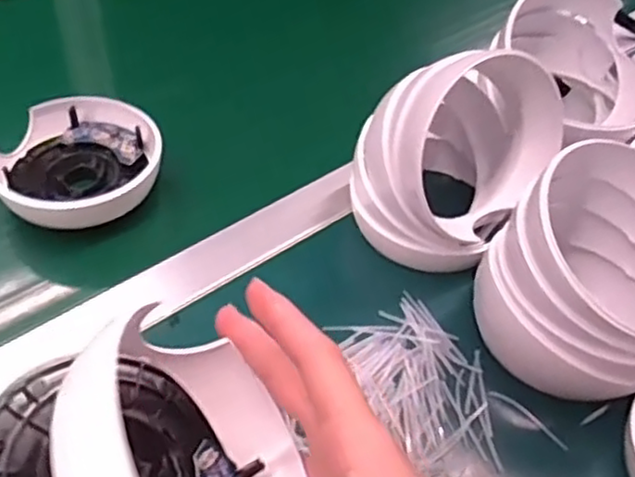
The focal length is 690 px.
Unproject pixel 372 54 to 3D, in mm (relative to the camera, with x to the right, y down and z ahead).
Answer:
(139, -469, 1762)

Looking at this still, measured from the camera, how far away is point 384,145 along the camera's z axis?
0.423 meters

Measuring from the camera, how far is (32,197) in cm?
45.5

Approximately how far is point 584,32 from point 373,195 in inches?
9.18

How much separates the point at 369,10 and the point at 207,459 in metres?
1.592

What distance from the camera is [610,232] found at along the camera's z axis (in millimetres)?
435

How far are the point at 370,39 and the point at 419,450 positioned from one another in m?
1.504

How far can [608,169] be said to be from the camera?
0.409 metres

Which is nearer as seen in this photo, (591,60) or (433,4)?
(591,60)

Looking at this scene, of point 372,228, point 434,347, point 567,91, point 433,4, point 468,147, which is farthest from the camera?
point 433,4

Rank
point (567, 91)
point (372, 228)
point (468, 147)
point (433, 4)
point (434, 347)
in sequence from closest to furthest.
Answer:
1. point (434, 347)
2. point (372, 228)
3. point (468, 147)
4. point (567, 91)
5. point (433, 4)

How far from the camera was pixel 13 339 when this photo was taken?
426 mm

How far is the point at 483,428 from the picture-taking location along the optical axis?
38.8cm

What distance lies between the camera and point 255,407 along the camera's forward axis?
0.282 metres

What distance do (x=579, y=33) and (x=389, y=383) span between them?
1.063ft

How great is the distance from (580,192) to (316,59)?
1445mm

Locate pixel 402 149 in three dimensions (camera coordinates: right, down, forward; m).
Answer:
(0.050, -0.053, 0.411)

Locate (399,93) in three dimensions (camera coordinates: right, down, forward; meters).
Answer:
(0.051, -0.090, 0.430)

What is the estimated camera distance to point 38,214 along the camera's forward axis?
459 mm

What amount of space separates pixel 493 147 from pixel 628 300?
0.447 feet

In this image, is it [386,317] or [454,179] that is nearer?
[386,317]

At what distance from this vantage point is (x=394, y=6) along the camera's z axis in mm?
1707

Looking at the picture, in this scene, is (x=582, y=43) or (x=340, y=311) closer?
(x=340, y=311)
